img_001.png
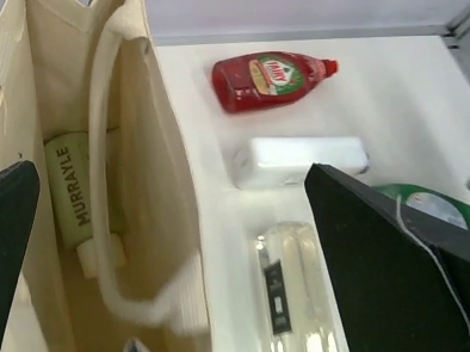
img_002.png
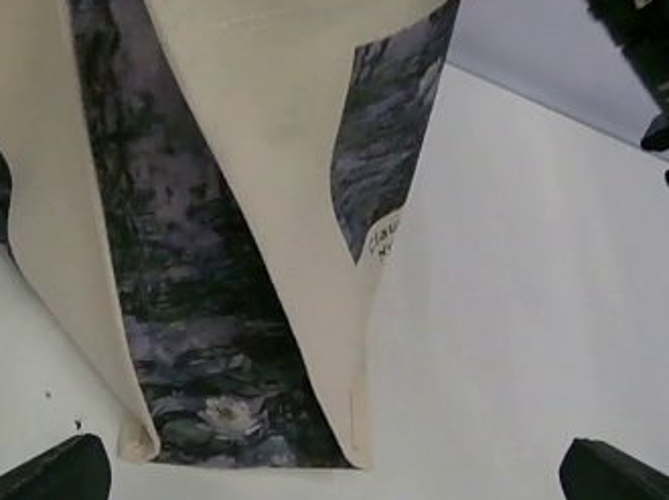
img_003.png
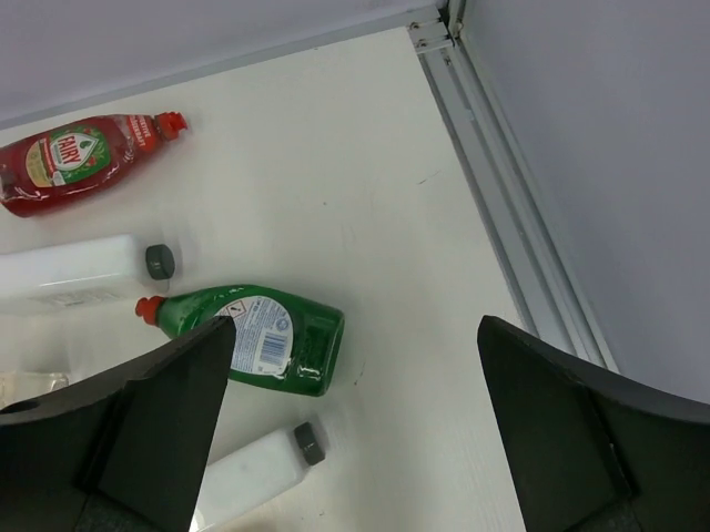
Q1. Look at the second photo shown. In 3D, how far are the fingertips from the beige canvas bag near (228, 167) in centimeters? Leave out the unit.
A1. 23.8

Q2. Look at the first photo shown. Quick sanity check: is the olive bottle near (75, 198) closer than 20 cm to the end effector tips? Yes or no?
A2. No.

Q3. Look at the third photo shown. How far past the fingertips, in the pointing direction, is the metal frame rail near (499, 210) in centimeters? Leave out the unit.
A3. 27.9

